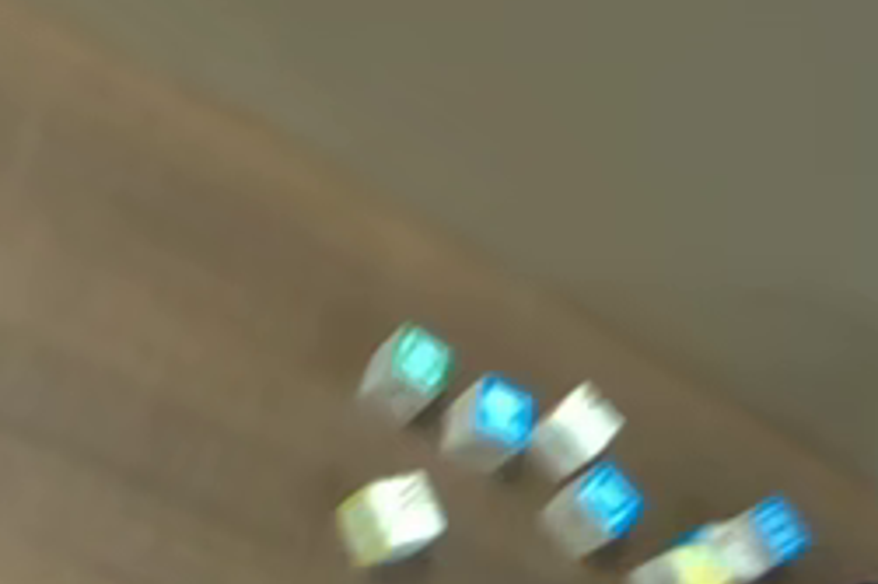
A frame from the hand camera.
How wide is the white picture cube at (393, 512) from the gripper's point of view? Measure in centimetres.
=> 4.6
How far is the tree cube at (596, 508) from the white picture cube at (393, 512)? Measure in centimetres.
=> 12.1
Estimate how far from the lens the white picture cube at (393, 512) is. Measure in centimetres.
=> 49.5
